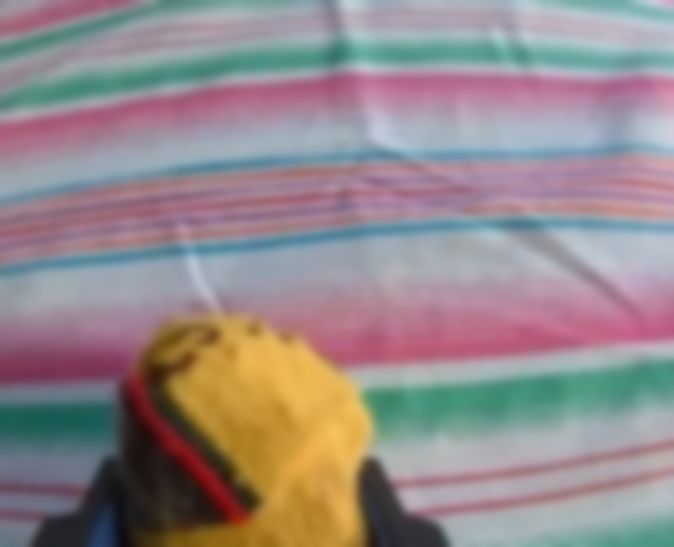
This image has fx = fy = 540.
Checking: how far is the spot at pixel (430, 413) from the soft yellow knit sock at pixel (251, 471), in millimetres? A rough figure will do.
Approx. 65mm
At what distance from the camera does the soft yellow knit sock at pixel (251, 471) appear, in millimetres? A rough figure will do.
Approx. 87mm
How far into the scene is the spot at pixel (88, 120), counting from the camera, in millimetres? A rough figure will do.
Approx. 187mm
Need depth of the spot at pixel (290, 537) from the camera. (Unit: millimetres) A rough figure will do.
Approx. 86mm
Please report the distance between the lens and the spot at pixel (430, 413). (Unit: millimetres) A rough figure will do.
Approx. 139mm
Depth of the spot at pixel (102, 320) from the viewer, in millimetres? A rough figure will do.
Approx. 150mm
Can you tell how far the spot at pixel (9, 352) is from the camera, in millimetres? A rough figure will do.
Approx. 144mm
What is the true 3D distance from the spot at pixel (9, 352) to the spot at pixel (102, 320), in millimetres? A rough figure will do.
Approx. 33mm
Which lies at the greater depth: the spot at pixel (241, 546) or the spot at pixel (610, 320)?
The spot at pixel (610, 320)
